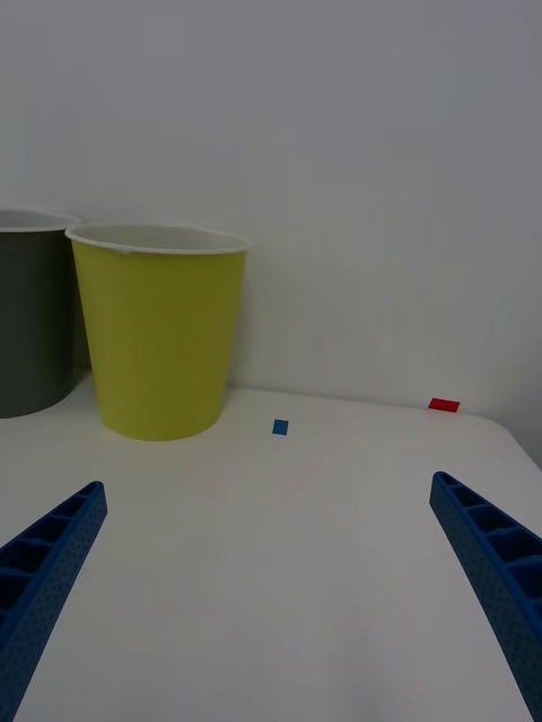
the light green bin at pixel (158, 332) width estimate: 16.9 cm.
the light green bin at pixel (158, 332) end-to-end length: 27.9 cm.
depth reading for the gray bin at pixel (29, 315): 51.3 cm.
